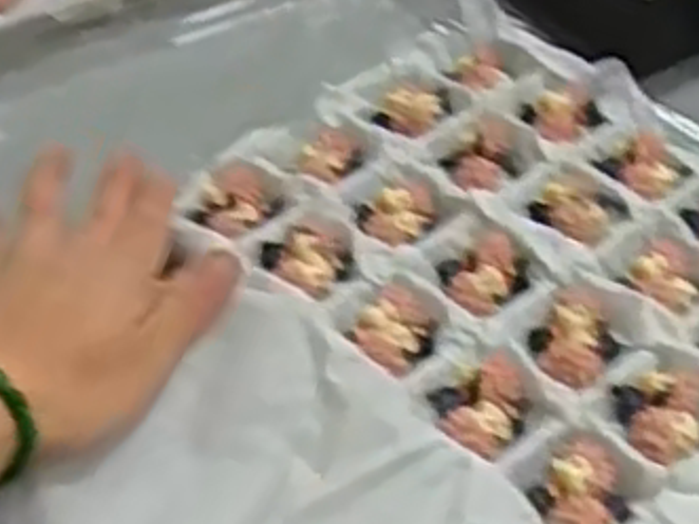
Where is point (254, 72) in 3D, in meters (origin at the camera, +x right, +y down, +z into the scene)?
(-0.045, -0.091, 0.632)

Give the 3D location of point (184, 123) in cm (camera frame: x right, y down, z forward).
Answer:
(-7.6, -6.4, 61.0)

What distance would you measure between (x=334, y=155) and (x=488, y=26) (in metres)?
0.11

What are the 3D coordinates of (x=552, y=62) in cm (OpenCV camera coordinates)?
(9.0, -8.9, 57.1)

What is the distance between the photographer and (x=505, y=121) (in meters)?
0.55

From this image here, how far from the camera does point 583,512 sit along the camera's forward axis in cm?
40.5

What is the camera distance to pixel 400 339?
0.46 m

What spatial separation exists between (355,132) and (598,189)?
0.11 m

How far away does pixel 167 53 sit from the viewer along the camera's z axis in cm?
63.4

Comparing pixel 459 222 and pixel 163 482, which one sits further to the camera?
pixel 459 222

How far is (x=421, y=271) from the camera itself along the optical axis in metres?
0.49

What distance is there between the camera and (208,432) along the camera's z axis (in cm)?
43.3

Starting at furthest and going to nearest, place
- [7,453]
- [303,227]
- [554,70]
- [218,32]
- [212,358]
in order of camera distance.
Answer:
1. [218,32]
2. [554,70]
3. [303,227]
4. [212,358]
5. [7,453]

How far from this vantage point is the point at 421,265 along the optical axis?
491mm

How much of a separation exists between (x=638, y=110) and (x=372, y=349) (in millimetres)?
178

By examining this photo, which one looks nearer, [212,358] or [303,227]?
[212,358]

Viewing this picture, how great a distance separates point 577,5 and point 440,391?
253 millimetres

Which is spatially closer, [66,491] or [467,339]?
[66,491]

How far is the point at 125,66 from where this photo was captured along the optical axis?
629 mm

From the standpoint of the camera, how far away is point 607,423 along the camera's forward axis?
0.43 m

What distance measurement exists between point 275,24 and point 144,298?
236mm

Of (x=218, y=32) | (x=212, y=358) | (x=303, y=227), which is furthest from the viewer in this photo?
(x=218, y=32)

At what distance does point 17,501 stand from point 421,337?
0.14m
